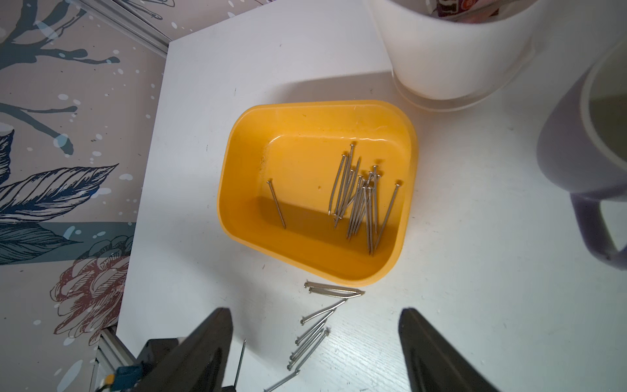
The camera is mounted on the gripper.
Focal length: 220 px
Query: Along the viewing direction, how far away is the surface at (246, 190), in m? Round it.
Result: The surface at (246, 190) sits about 0.33 meters away.
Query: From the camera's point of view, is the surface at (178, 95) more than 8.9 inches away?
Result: Yes
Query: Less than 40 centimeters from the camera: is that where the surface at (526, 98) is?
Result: Yes
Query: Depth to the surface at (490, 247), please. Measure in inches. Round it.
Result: 8 inches.
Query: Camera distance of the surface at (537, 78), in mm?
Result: 201 millimeters from the camera.
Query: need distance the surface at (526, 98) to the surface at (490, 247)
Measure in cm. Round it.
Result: Looks like 13 centimeters.
